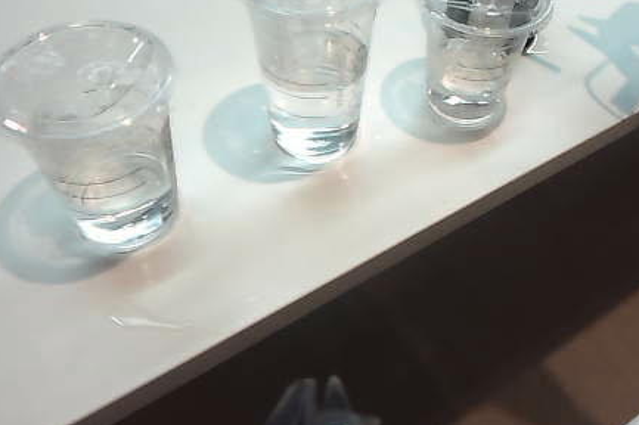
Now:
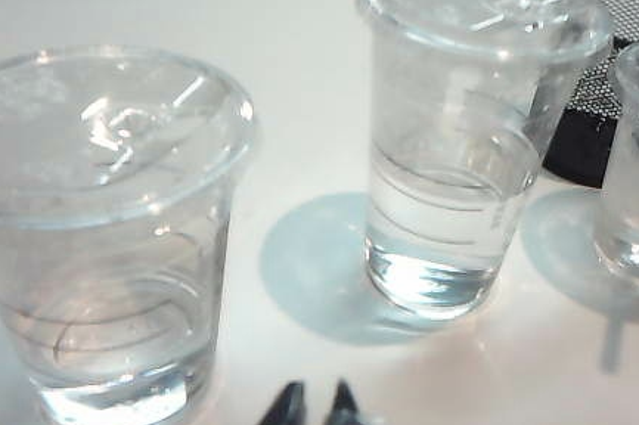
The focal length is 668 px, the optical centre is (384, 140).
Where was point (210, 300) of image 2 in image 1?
[166, 165]
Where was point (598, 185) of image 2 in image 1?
hidden
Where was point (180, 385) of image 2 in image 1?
[158, 213]
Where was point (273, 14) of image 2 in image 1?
out of view
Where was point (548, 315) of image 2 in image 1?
[391, 153]
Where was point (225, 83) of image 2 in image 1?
[152, 43]
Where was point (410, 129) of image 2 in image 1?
[274, 53]
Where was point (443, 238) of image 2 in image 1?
[309, 114]
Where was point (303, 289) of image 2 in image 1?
[232, 152]
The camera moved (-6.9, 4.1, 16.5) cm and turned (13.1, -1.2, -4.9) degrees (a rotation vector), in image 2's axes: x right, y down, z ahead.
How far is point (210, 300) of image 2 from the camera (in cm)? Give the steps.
In image 1: (166, 165)
Lens distortion: small
With the camera's turn undone = (166, 165) rotated by (-13.1, 1.2, 4.9) degrees = (167, 302)
Parallax in x = 167 - 210 = -43 px
Pixels from centre = 167 - 384 = -217 px
Depth = (focal length · move right - pixels from centre · move ahead) / parallax = (668 · (-6.9) - (-217) · 16.5) / (-43) = (-4609.2 - (-3580.5)) / (-43) = -1028.7 / (-43) = 23.9 cm
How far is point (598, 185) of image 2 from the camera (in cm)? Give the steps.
In image 1: hidden, so can't triangulate
Depth ≈ 40.9 cm
